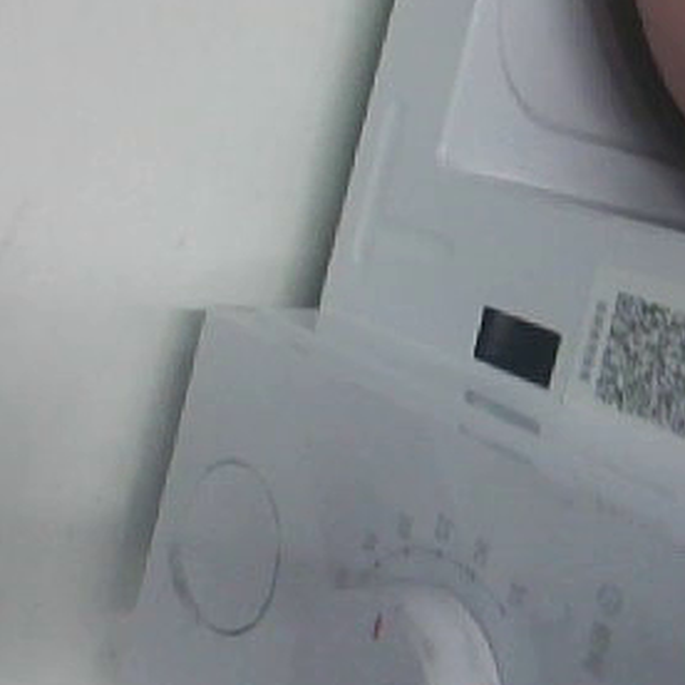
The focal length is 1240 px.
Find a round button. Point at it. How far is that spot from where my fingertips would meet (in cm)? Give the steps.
Where the fingertips would meet: at (318, 520), depth ≈ 12.0 cm
Round button: at (229, 542), depth ≈ 28.0 cm
Forward = object depth - fingertip depth = 28.0 - 12.0 = 16.0 cm
Right of the fingertips ≈ -2.0 cm
Down from the fingertips ≈ 4.6 cm
Total distance = √(forward² + right² + down²) = √(16.0² + (-2.0)² + 4.6²) = 16.8 cm
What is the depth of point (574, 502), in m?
0.213
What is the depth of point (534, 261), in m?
0.229
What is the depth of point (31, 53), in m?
0.271
